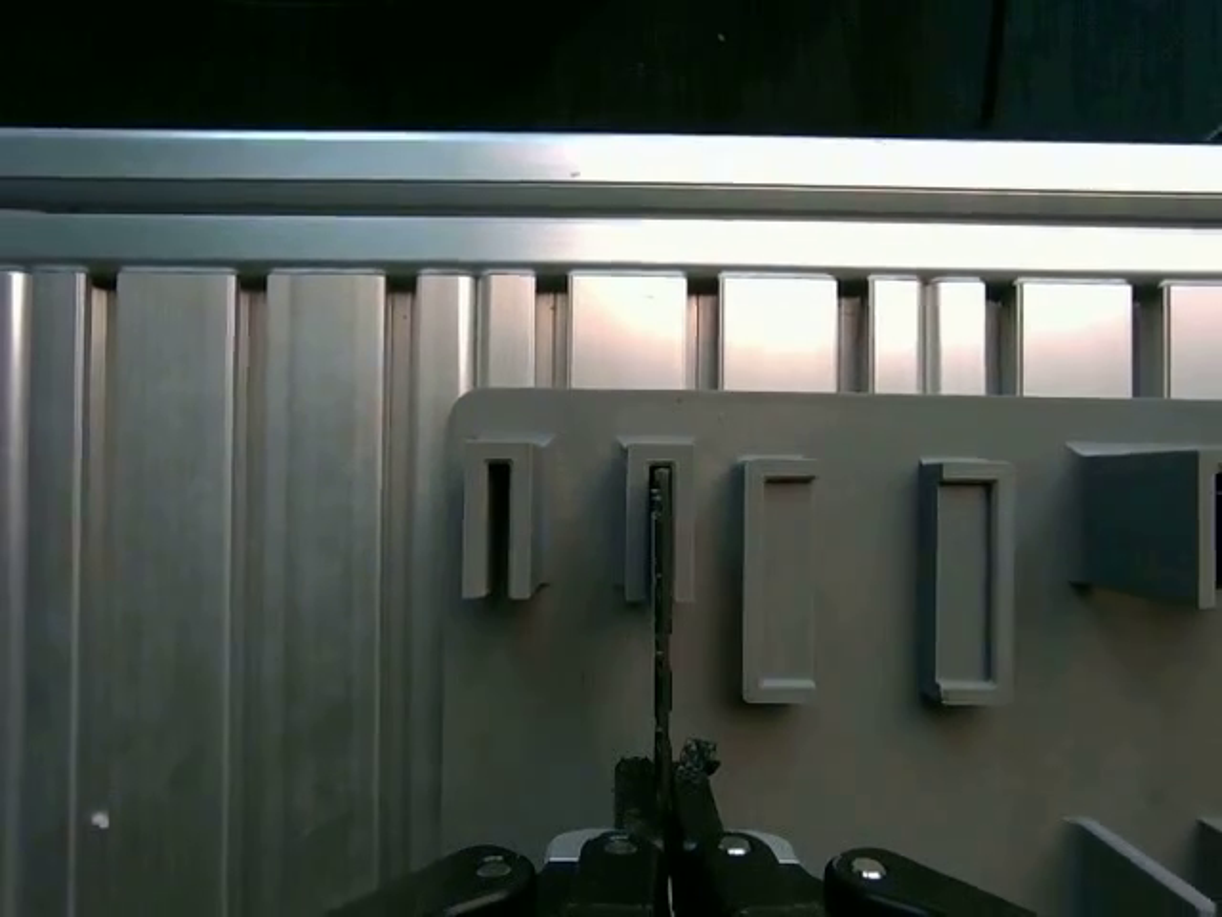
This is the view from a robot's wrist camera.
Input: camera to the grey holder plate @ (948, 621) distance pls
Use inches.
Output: 7.2 in
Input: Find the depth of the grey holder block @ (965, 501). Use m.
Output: 0.183 m
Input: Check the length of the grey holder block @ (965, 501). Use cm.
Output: 5.8 cm
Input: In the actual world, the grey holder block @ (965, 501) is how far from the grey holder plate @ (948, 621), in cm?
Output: 3.0 cm
